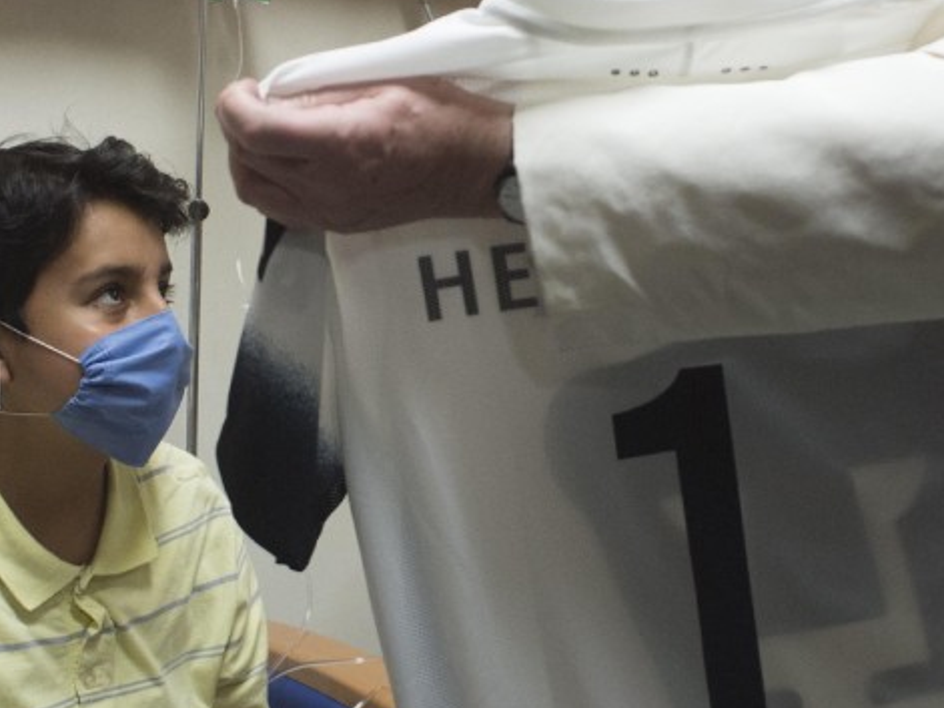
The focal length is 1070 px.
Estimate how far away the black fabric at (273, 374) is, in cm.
74.9
